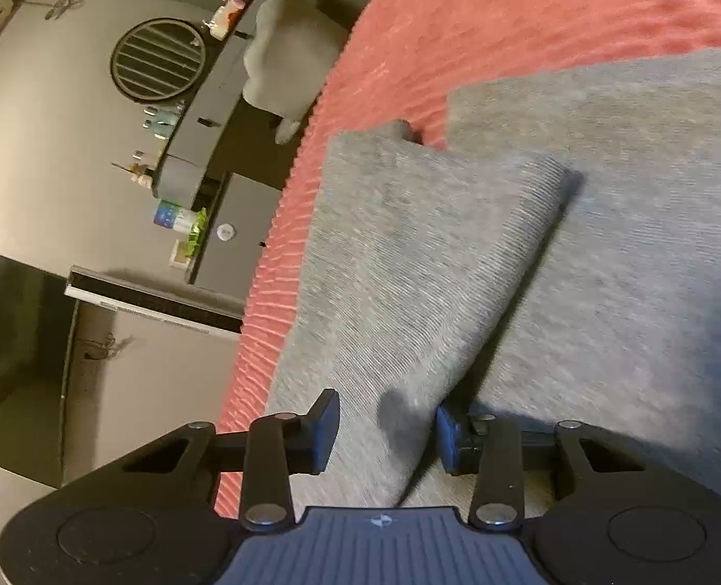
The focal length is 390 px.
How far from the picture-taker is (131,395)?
150.4 cm

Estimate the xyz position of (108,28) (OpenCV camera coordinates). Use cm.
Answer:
(-114.7, -120.2, 121.0)

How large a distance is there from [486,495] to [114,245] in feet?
5.49

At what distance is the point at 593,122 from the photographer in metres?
0.11

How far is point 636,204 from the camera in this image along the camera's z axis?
0.09 metres

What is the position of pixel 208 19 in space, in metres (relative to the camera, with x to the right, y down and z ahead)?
(-0.705, -1.248, 1.390)

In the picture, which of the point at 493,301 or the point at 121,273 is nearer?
the point at 493,301

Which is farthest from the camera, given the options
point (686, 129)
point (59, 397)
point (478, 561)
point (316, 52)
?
point (59, 397)

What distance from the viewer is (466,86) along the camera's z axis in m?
0.18

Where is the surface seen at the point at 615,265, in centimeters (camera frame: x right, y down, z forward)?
(7.1, -0.9, 9.5)

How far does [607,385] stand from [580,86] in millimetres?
111

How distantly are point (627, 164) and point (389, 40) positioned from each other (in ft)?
0.96

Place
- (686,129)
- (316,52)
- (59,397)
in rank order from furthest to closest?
(59,397), (316,52), (686,129)

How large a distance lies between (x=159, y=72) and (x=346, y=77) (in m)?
1.47

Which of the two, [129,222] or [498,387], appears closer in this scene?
[498,387]

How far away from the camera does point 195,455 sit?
7.4 centimetres

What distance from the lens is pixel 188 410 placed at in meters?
1.62

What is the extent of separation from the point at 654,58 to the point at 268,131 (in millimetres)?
1371

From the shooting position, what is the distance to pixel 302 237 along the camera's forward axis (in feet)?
1.14

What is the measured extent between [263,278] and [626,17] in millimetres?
398

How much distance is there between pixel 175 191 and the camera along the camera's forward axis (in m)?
1.27

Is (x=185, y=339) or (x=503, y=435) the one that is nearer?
(x=503, y=435)

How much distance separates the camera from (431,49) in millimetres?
236
